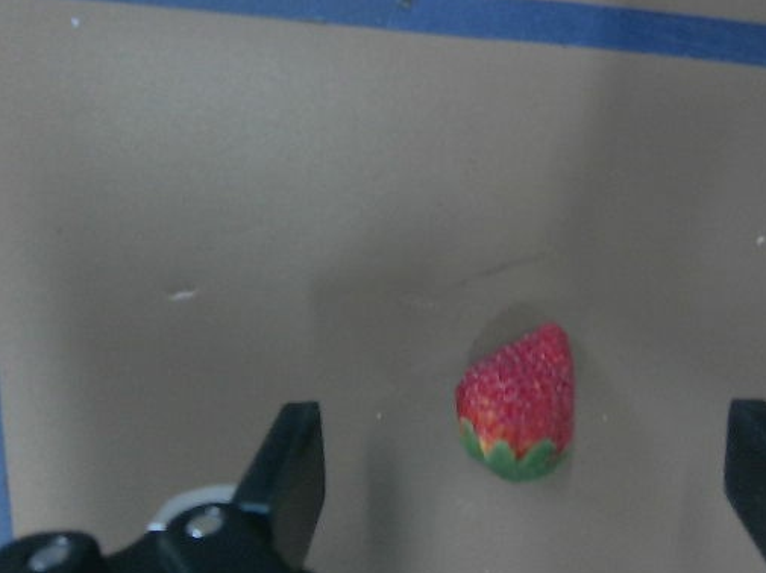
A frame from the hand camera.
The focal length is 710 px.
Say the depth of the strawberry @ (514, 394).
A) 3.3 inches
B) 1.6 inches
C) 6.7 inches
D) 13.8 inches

C)

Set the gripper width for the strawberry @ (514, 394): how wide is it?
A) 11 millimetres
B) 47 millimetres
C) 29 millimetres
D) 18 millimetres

C)

